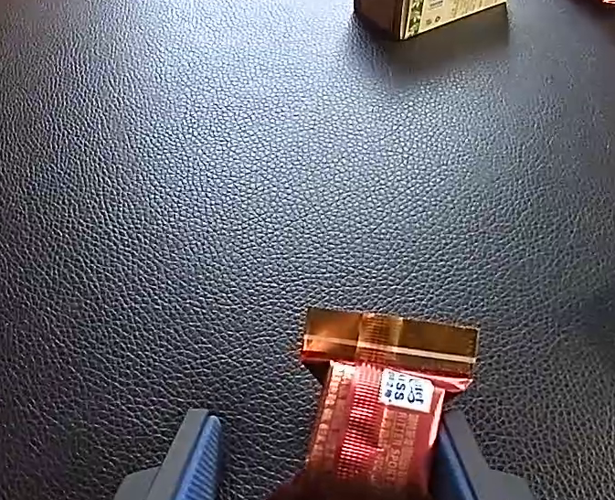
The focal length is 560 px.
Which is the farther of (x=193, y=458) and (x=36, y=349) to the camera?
(x=36, y=349)

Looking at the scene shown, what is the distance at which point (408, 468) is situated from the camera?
102 mm

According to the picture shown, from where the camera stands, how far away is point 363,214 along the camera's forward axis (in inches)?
6.51

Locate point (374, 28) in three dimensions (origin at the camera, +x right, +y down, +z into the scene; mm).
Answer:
(27, -92, 220)

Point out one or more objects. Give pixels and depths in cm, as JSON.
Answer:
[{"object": "black leather table", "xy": [151, 141], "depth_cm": 18.2}]

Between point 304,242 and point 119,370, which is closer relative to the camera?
point 119,370

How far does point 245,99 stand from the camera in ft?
0.637

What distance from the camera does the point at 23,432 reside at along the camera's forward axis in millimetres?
126

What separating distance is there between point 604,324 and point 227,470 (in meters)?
0.110

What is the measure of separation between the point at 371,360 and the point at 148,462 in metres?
0.059

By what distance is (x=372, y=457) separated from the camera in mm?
104

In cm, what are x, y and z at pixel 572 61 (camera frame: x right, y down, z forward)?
(11.4, -8.3, 21.5)

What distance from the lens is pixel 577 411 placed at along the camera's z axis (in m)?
0.130

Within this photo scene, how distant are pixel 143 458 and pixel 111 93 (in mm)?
135

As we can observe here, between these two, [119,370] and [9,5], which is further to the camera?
[9,5]

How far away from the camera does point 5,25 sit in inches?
9.15

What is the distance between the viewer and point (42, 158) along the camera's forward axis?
179 millimetres

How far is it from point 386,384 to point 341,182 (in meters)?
0.078
